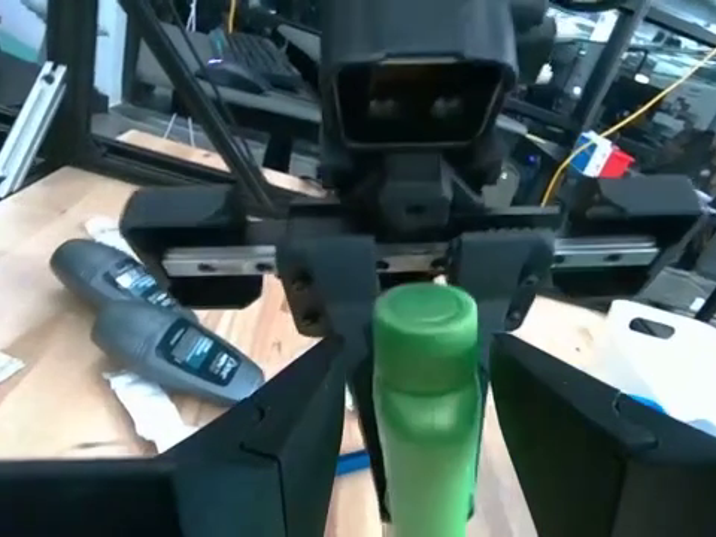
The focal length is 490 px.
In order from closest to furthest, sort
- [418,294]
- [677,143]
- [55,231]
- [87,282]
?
[418,294] < [87,282] < [55,231] < [677,143]

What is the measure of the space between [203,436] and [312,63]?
1.086m

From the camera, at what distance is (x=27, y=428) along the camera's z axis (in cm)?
26.9

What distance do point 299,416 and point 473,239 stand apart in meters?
0.092

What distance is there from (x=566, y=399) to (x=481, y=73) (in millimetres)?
86

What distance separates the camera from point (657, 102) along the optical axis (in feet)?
10.206

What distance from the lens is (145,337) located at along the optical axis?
1.005ft

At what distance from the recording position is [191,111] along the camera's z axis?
52.9 centimetres

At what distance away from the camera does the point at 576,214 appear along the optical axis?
153mm

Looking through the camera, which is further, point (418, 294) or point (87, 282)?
point (87, 282)

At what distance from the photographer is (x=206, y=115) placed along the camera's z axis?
52.9cm

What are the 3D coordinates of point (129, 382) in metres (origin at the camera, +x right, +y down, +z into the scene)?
(-0.145, 0.072, 0.312)

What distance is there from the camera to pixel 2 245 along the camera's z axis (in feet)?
1.308

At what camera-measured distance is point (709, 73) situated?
3.034m

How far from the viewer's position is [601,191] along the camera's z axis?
149mm

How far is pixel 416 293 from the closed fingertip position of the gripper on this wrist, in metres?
0.013

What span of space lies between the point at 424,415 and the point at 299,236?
2.74 inches

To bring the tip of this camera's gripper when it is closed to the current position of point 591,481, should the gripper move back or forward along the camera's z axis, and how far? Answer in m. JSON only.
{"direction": "back", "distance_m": 0.044}

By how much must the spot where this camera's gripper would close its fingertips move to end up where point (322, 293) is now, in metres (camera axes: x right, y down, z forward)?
(-0.026, -0.011, 0.037)

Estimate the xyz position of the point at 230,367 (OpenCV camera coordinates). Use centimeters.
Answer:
(-8.3, 6.5, 32.1)

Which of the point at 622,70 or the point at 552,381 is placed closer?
the point at 552,381

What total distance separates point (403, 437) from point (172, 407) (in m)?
0.245

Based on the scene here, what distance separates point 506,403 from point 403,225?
75mm

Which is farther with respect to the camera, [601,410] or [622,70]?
[622,70]

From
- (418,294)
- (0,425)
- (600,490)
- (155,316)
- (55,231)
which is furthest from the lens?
(55,231)

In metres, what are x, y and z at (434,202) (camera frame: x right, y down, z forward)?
(0.024, -0.021, 0.149)

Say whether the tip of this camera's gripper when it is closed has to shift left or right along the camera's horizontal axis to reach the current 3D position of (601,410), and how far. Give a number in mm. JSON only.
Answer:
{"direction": "right", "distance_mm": 19}
